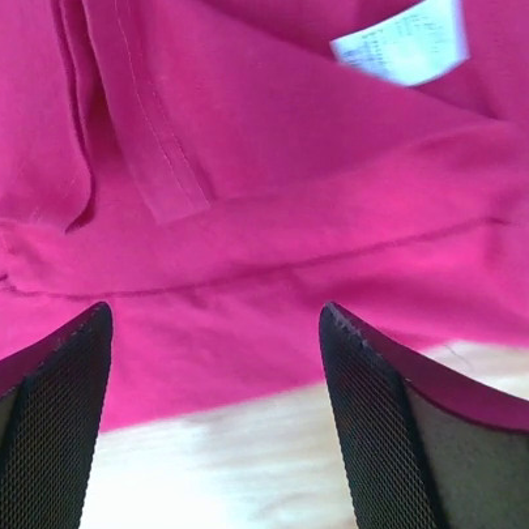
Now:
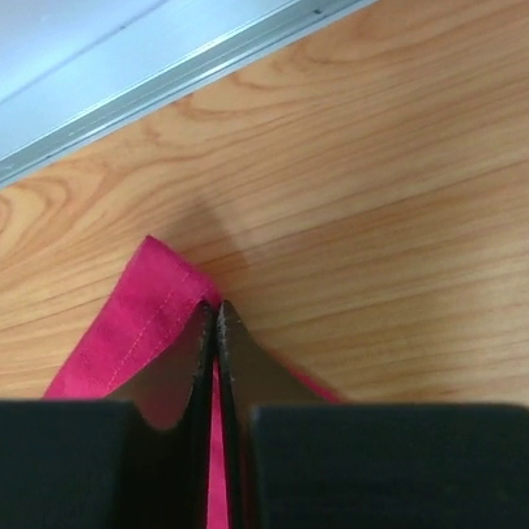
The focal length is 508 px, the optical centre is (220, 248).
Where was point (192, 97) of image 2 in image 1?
out of view
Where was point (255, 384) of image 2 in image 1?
on the gripper
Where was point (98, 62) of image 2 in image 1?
out of view
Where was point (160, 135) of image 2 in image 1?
out of view
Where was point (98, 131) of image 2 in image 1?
out of view
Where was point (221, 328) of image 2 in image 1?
on the gripper
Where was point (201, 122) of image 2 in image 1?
out of view
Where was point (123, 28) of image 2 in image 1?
out of view
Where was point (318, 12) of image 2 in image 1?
out of view
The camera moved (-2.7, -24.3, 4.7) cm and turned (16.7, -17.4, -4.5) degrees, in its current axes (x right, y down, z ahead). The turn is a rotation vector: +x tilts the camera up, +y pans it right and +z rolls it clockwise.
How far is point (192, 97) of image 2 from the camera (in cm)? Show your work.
Same point in image 1: out of view, so can't triangulate
Depth by eye: about 14.8 cm
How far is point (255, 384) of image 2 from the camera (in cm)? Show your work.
Same point in image 1: it moves with the camera, so can't triangulate
Depth by eye: about 8.6 cm
